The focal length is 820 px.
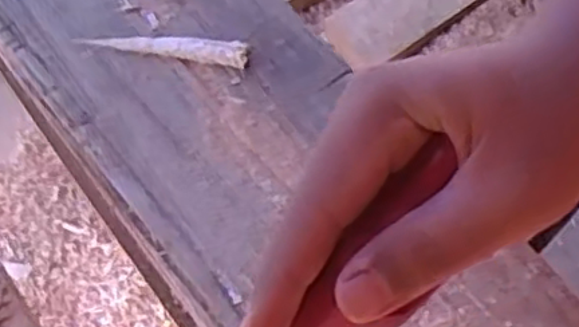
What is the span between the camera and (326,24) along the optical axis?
50.96 inches

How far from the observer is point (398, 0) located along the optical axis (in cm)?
130.7

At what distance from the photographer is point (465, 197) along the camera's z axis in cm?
24.2

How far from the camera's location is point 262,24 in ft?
1.633

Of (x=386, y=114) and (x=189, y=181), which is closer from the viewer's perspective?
(x=386, y=114)

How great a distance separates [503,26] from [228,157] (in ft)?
3.149

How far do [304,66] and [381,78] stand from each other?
8.93 inches

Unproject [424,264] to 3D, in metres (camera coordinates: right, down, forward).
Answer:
(0.040, 0.030, 0.242)

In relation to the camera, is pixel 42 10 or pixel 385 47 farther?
pixel 385 47

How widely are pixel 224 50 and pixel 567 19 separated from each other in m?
0.244

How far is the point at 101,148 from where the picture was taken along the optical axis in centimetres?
46.5

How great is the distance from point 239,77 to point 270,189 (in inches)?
3.00

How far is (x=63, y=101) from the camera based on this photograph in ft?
1.597

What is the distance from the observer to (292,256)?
24.4 cm

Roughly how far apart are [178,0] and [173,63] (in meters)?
0.049

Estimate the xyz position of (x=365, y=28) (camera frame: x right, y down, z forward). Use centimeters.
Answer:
(11.9, -21.1, 128.1)

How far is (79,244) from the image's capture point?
4.044ft

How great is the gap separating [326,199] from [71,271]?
1045 millimetres

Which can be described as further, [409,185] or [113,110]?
[113,110]

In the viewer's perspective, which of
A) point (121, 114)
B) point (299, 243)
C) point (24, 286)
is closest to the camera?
point (299, 243)

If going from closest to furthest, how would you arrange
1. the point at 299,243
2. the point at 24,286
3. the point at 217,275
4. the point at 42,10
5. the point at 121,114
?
1. the point at 299,243
2. the point at 217,275
3. the point at 121,114
4. the point at 42,10
5. the point at 24,286

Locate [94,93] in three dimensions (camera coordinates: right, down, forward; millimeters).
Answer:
(-113, -41, 484)

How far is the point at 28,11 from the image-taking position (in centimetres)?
52.6
